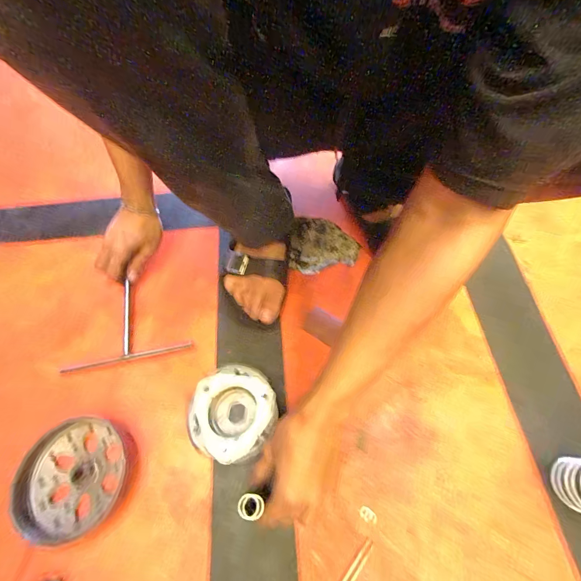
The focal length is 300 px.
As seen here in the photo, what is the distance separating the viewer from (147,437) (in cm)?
40.9

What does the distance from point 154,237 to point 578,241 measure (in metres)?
0.740

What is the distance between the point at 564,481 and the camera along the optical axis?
0.361m

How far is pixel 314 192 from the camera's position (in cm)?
67.5

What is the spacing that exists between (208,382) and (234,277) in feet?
0.526

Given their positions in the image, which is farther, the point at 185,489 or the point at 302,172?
the point at 302,172

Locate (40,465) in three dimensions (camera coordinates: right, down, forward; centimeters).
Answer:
(-32.5, 22.7, 39.1)

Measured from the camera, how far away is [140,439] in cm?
40.9

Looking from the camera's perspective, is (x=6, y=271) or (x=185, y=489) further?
(x=6, y=271)

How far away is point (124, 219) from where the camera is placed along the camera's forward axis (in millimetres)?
463

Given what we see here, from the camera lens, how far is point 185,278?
1.707 ft

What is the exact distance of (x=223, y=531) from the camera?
367 millimetres

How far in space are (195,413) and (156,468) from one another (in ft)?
0.297

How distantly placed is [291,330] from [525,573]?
39.1cm

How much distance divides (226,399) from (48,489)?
9.66 inches

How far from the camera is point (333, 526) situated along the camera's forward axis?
0.360m

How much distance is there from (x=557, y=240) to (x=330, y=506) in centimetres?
59.6

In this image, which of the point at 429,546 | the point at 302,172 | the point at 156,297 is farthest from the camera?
the point at 302,172

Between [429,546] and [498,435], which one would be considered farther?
[498,435]

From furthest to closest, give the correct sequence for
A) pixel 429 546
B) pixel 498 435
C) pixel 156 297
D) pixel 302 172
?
pixel 302 172, pixel 156 297, pixel 498 435, pixel 429 546

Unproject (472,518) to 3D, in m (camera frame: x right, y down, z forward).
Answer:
(0.219, 0.274, 0.361)

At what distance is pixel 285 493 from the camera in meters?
0.307

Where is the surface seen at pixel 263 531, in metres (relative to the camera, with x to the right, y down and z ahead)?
(-0.033, 0.294, 0.367)
